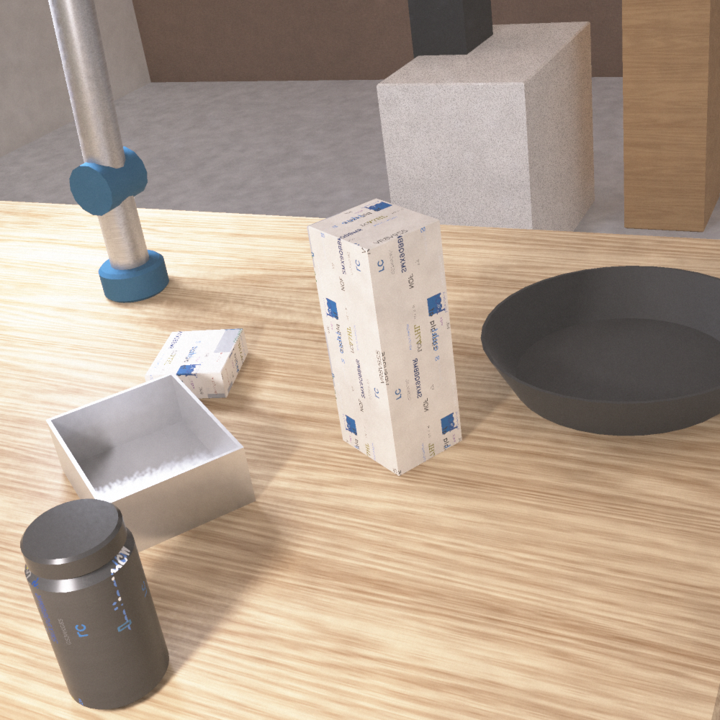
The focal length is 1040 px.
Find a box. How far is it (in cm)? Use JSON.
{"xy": [387, 332], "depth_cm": 75.1}
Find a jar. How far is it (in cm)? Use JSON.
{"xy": [95, 603], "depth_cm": 59.2}
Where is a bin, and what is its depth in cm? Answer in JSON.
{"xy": [150, 451], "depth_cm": 88.1}
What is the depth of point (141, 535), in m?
0.764
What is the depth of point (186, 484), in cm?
76.7
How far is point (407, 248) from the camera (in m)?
0.736
